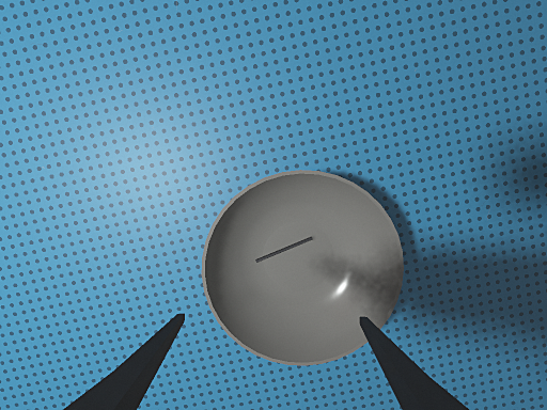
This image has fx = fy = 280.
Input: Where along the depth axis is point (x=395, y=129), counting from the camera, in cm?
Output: 27.8 cm
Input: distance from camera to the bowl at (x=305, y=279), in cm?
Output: 29.1 cm
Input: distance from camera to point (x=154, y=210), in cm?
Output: 28.7 cm
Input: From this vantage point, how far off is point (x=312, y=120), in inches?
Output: 10.9 in
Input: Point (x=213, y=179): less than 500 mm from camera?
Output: Yes
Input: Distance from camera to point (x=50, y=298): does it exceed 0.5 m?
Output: No
